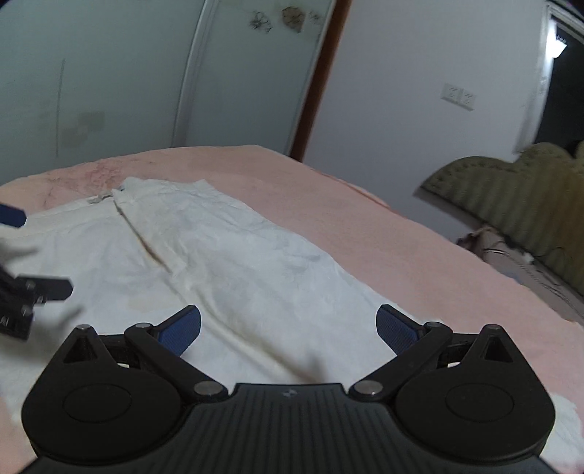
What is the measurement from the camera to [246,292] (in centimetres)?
26.1

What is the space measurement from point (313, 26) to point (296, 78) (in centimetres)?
34.2

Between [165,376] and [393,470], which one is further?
[165,376]

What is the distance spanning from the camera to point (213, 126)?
1.068m

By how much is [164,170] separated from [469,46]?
1.488 meters

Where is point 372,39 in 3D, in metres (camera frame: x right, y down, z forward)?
(0.451, -1.185, 1.155)

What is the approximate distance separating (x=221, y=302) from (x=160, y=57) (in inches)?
36.41

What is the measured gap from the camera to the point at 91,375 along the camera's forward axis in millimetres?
50

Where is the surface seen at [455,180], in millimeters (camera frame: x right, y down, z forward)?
(796, -329, 1134)

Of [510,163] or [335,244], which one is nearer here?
[335,244]

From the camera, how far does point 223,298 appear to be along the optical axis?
0.853ft

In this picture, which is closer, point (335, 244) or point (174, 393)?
point (174, 393)

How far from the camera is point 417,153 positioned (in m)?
1.247

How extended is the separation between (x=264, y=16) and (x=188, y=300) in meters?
1.262

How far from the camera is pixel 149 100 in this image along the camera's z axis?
2.491ft

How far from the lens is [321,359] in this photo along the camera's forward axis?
219 mm

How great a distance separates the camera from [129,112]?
720mm

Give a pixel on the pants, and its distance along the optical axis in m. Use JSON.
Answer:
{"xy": [226, 263], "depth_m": 0.283}
